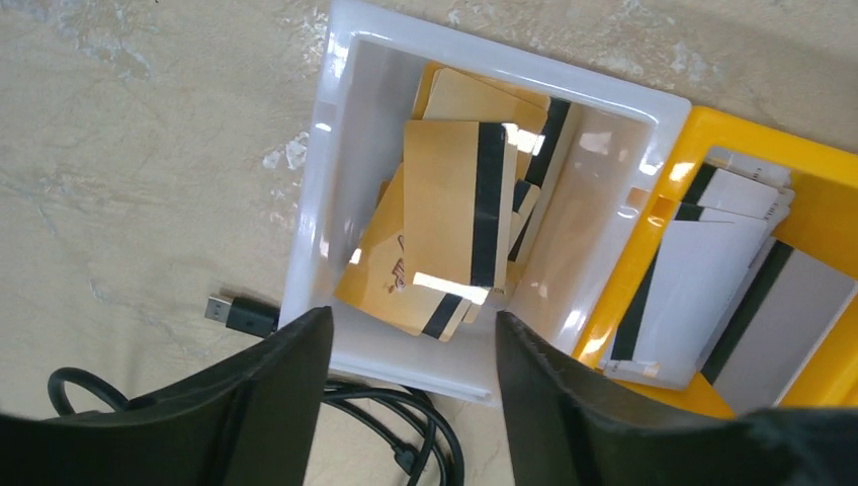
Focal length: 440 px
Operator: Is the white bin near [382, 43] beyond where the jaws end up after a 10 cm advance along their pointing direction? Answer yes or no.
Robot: No.
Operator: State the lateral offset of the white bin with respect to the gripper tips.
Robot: Left 0.8 cm.
